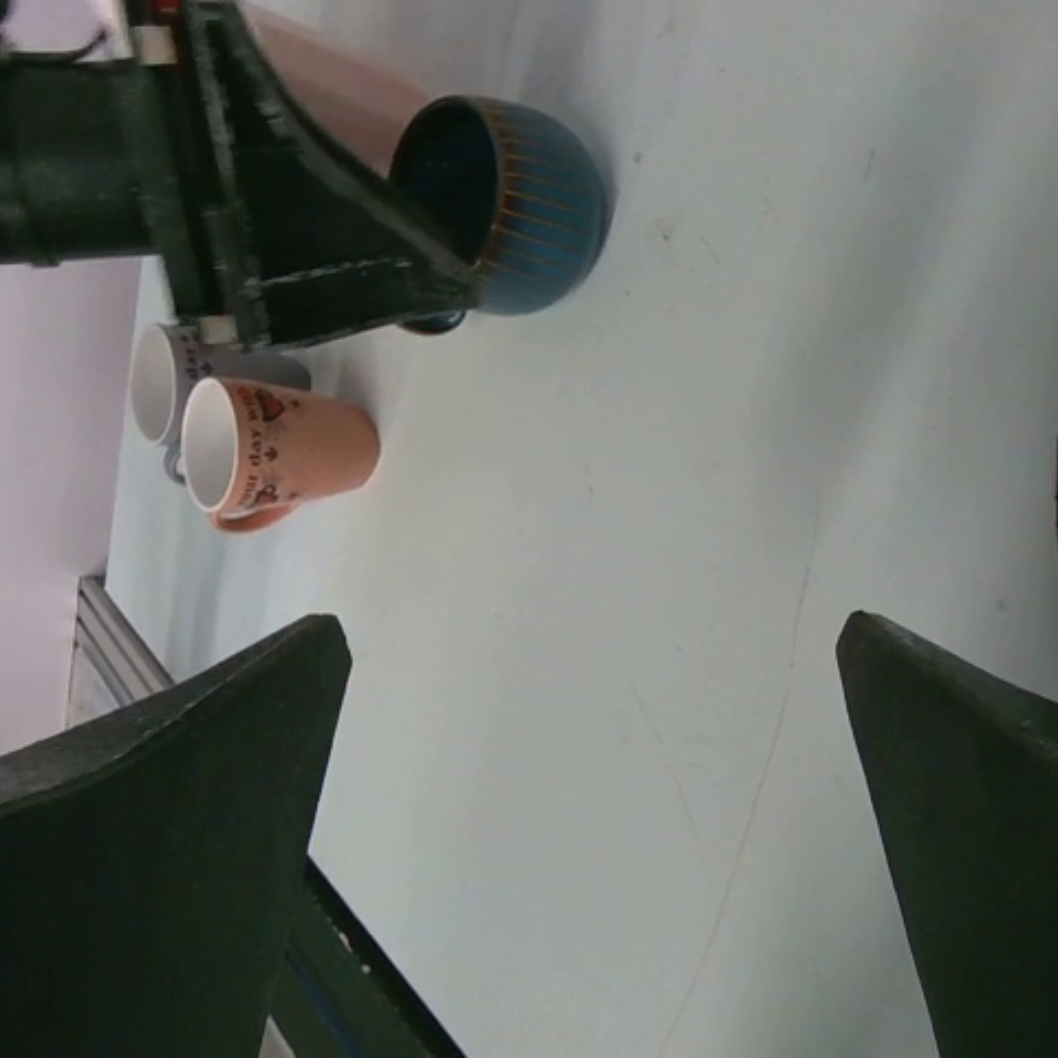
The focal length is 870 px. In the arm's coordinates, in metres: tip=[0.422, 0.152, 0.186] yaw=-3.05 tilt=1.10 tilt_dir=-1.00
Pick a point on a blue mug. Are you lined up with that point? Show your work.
Blue mug: at (503, 177)
Going straight down, the gripper lands at: (949, 594)
Gap right in the image ≈ -0.137 m
Gap up in the image ≈ 0.155 m
Image right, in the arm's axes = (cos(yaw), sin(yaw)) = (cos(-3.05), sin(-3.05)) = (-0.996, -0.091)
Image up, in the arm's axes = (-sin(yaw), cos(yaw)) = (0.091, -0.996)
Move = gap right · image right + gap up · image up = -0.137 · (-0.996, -0.091) + 0.155 · (0.091, -0.996) = (0.151, -0.142) m
Goal = tip + move = (0.422, 0.152) + (0.151, -0.142) = (0.573, 0.010) m
Distance to move = √(0.151² + (-0.142)²) = 0.207 m
Lined up (within 0.02 m)? 0.207 ≥ 0.02, so no
